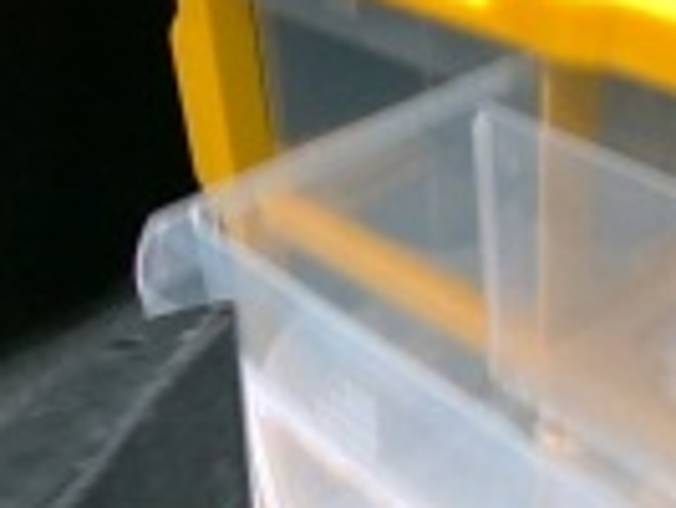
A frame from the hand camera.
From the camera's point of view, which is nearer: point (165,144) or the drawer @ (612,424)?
The drawer @ (612,424) is in front.

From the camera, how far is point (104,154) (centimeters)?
Around 154.0 cm.

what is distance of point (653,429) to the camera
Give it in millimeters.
Looks like 226 mm.

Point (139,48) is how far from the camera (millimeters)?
It's roughly 1503 mm from the lens.

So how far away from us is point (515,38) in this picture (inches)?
The camera is 8.9 in from point (515,38).

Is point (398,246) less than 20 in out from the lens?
yes

